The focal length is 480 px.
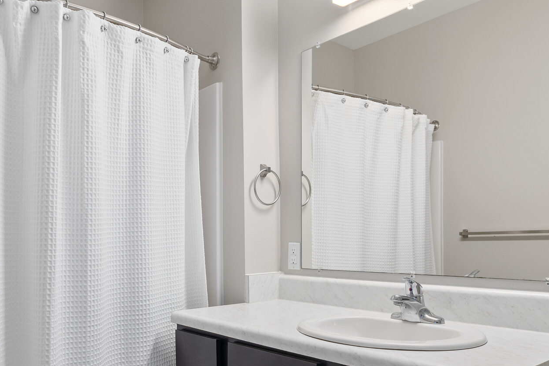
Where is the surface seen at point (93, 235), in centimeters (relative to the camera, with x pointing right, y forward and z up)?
(-61, 157, -18)

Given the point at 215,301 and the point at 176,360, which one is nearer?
the point at 176,360

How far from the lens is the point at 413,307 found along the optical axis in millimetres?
1400

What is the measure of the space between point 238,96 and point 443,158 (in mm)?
866

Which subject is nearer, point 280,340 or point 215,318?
point 280,340

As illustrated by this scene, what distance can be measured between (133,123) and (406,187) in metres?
1.00

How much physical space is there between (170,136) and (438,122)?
0.97 metres

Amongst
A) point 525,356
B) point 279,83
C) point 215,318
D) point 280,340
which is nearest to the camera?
point 525,356

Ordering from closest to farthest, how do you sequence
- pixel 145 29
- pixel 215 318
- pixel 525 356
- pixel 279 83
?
1. pixel 525 356
2. pixel 215 318
3. pixel 145 29
4. pixel 279 83

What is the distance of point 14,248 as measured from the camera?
1.44 meters

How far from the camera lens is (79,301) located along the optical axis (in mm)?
1512

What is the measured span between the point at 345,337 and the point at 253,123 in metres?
1.12

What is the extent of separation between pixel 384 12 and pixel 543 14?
0.54 metres

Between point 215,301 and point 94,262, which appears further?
point 215,301

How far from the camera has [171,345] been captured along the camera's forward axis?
1751mm

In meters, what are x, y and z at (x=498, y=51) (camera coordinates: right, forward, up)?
(0.64, 1.52, 0.37)

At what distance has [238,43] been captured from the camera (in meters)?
2.09

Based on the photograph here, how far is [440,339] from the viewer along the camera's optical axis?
1.25m

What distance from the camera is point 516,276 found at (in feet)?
4.60

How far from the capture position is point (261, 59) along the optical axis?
2143mm

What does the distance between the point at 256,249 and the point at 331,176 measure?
426mm

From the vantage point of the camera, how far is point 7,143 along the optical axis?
148 cm

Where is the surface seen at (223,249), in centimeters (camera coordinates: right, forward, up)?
(-23, 206, -29)
